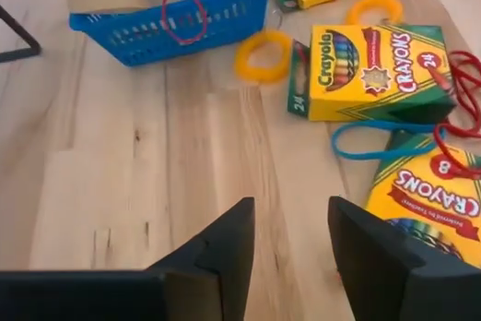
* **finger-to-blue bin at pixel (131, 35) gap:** 19.8 cm.
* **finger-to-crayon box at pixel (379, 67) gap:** 15.1 cm.
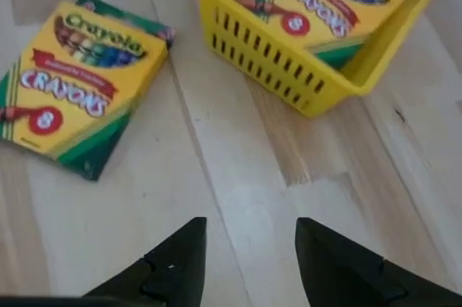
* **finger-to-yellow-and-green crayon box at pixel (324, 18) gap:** 15.1 cm.
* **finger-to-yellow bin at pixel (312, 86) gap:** 11.0 cm.
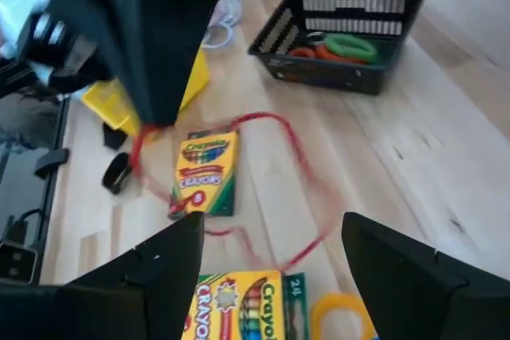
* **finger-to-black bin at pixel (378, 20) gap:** 33.7 cm.
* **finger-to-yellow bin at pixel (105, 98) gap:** 39.5 cm.
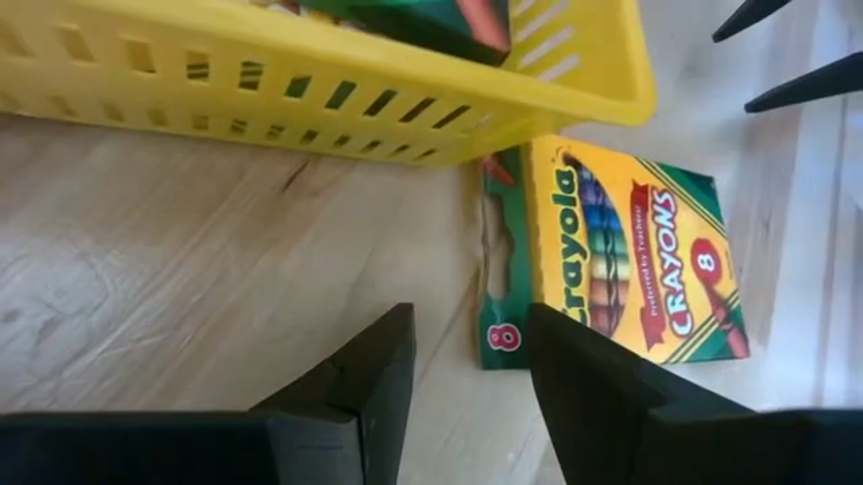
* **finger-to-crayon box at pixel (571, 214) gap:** 4.6 cm.
